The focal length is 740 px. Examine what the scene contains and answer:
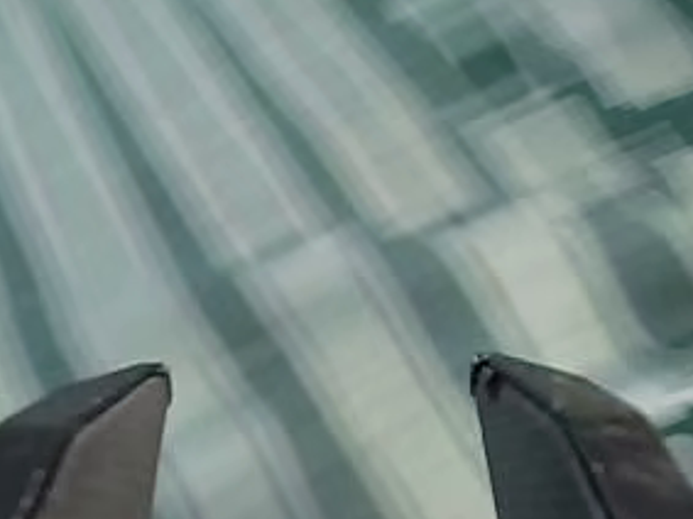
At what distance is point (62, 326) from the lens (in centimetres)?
19.7

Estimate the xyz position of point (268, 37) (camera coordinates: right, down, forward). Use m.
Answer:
(-0.026, -0.075, 0.254)

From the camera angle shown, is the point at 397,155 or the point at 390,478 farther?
the point at 397,155

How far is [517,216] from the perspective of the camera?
204 millimetres

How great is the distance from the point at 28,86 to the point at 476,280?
0.164m

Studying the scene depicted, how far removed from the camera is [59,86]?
0.820 ft

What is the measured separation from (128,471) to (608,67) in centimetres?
19.8

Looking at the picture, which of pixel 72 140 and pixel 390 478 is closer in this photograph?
pixel 390 478

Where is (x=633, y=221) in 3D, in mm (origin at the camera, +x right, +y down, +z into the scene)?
(77, -10, 200)

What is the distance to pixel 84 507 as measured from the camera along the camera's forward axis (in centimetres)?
7.1

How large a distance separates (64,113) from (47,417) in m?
0.188

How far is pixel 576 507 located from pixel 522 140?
16.5 centimetres

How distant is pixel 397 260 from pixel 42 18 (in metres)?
0.166

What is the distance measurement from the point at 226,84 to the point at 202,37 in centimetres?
2.6

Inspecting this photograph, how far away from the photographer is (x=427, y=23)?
249mm

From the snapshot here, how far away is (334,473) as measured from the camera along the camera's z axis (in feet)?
0.551

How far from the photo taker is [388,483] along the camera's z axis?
166mm

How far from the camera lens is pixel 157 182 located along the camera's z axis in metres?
0.222

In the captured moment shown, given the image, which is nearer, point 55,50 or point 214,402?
point 214,402

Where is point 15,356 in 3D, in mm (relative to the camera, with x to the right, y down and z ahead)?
(-86, 25, 193)

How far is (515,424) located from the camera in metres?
0.084
